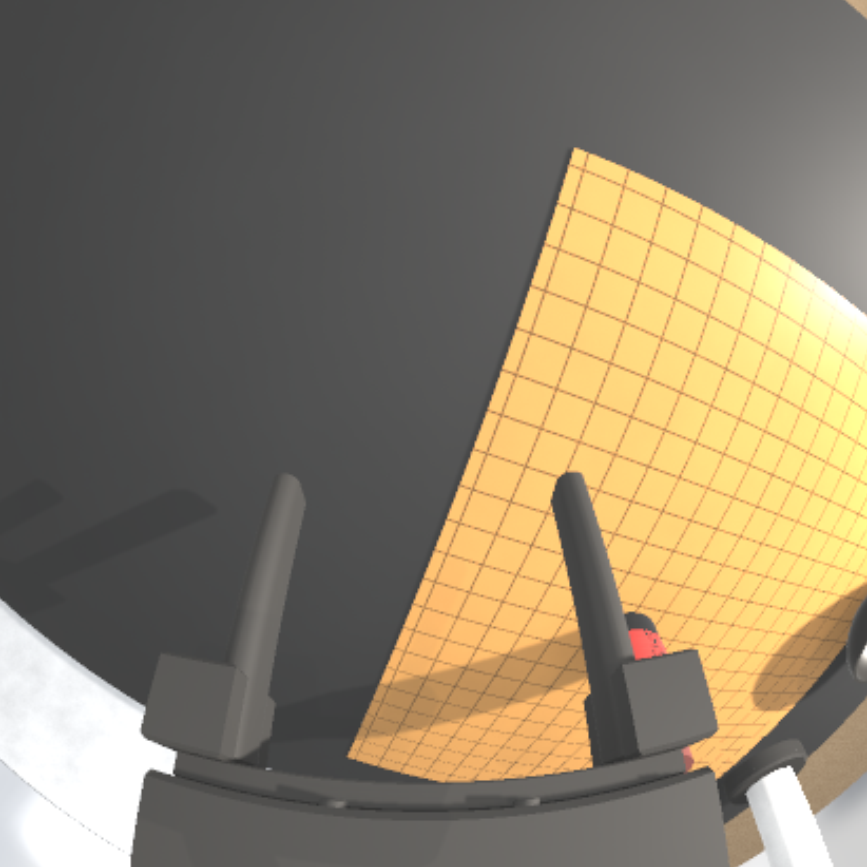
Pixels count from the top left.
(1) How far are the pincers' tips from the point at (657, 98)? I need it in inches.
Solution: 7.7 inches
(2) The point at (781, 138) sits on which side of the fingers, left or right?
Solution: right
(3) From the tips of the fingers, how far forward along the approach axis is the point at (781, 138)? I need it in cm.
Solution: 10.6 centimeters
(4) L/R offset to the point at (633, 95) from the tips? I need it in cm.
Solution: 9.1 centimeters right
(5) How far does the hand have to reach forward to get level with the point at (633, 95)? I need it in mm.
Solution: 116 millimeters
